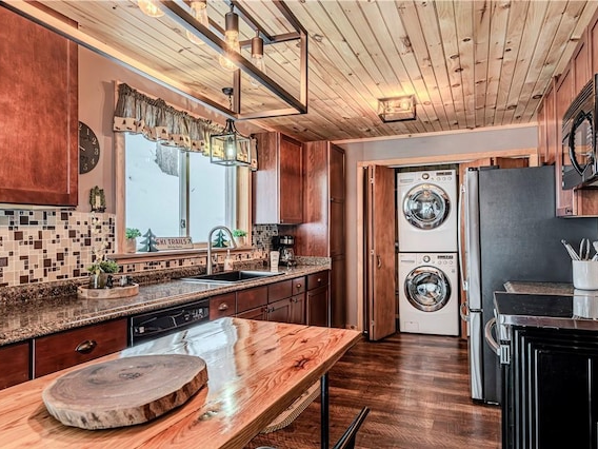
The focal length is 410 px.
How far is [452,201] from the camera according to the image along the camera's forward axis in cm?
477

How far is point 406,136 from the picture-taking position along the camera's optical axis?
15.4 ft

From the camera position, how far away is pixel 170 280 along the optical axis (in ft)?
9.67

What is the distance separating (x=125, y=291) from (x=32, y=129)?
3.00 feet

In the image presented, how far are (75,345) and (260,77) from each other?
128 centimetres

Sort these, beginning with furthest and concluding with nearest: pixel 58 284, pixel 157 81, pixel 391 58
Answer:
pixel 391 58 > pixel 58 284 > pixel 157 81

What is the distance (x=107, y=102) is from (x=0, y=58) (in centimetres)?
91

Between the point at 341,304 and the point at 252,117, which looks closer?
the point at 252,117

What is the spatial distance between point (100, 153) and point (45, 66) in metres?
0.73

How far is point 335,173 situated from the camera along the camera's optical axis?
4.65 m

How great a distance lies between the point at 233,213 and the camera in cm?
398

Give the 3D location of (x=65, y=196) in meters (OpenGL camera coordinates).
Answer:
(-1.10, 0.13, -1.95)

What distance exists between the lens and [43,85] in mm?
1852

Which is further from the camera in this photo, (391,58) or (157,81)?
(391,58)

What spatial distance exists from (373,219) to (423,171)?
1024mm

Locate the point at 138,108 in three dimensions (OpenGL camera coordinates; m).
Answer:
(-1.05, 0.76, -2.69)

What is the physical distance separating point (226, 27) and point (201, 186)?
7.56 feet

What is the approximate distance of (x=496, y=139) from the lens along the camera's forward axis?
4.32 metres

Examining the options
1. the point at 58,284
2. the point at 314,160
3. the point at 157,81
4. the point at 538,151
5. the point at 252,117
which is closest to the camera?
the point at 157,81

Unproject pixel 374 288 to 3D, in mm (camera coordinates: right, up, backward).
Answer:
(853, -720, -4589)

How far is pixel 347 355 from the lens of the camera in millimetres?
4023

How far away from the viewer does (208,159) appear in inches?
143

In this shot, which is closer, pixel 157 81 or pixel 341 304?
pixel 157 81
